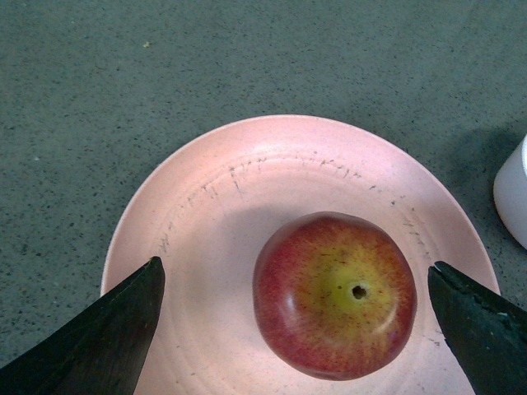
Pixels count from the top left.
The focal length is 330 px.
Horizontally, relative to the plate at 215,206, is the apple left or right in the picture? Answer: Right
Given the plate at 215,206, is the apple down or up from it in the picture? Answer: Down
